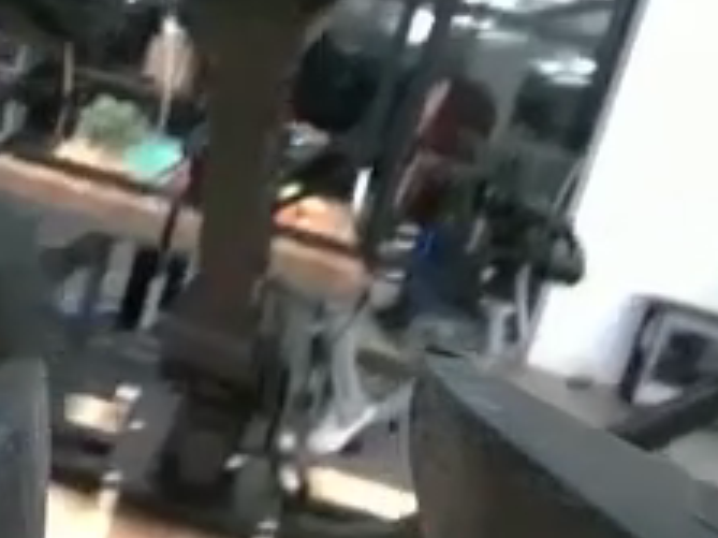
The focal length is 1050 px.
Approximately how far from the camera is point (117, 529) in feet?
2.345

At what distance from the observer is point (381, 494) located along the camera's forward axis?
2.991 ft

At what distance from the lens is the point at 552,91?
5.001 meters

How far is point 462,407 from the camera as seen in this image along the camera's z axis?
96 mm

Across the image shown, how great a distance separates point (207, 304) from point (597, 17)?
4.575m

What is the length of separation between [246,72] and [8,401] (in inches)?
19.36

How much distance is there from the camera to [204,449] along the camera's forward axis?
0.740 meters

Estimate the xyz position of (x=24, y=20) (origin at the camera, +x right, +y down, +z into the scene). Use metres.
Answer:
(-0.095, -0.071, 0.282)

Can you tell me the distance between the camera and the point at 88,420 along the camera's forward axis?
832 millimetres

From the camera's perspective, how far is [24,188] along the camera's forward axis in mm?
2266

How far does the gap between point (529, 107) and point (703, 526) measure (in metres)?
5.045

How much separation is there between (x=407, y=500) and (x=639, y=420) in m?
0.213

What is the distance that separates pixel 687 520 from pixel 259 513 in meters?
0.717

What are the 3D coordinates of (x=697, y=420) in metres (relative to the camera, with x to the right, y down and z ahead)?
(0.225, 0.103, 0.790)

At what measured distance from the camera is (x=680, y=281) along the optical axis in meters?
5.118

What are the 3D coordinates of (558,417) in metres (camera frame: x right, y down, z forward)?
(0.016, 0.012, 0.095)

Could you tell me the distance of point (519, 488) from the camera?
0.086 m
